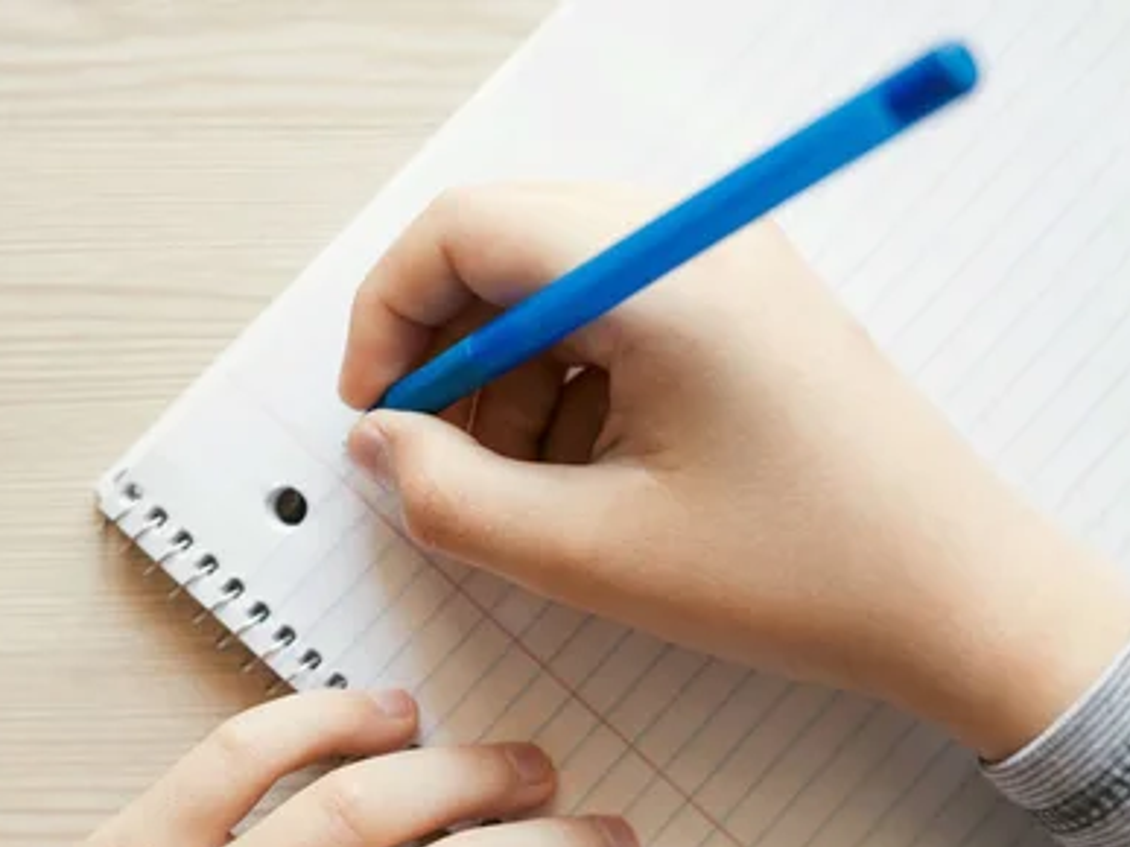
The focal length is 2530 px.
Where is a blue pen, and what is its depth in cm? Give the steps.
Position in the image: (690, 232)
Edge pixels: (375, 407), (970, 56)
Size in the image = sqrt((970 - 375)^2 + (407 - 56)^2) = 691 px
True size: about 11.8 cm
Depth = focal length * true size / size in the image = 2530 * 11.8 / 691 = 43.2 cm
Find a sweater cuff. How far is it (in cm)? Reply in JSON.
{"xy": [1122, 725], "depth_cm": 46.9}
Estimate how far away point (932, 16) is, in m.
0.52
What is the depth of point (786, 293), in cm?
47.5
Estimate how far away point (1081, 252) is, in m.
0.52
